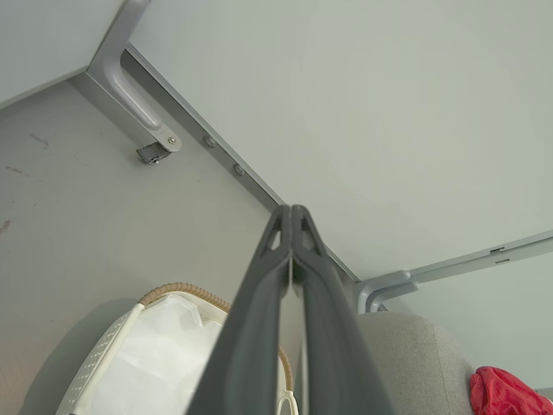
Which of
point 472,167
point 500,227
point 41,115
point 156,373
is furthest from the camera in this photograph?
point 500,227

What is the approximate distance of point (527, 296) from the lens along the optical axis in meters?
0.82

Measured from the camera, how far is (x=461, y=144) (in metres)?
0.56

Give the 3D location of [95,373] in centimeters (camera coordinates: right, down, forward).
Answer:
(-17.3, 15.9, 27.1)

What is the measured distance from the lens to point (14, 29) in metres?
0.28

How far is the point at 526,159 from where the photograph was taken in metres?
0.54

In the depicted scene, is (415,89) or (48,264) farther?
(415,89)

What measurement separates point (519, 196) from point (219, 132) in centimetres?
71.4

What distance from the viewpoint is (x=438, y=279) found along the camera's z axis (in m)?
0.86

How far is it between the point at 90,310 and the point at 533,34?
811mm

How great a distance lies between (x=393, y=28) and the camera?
0.45m

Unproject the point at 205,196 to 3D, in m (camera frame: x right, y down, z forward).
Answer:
(-0.168, -0.028, 0.688)

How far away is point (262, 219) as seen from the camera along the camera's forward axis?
2.667 ft

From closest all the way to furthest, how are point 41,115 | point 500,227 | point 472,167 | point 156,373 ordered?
point 156,373 → point 41,115 → point 472,167 → point 500,227

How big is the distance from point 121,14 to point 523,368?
5.653 feet

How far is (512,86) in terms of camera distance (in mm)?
458

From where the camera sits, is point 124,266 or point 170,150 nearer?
point 124,266

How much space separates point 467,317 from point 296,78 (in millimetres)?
987

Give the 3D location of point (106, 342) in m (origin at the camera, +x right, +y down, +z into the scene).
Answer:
(-0.187, 0.150, 0.314)

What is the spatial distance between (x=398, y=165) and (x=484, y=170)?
181 mm

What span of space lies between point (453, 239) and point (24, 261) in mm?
905

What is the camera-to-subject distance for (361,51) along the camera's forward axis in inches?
19.34

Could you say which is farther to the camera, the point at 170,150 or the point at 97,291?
the point at 170,150
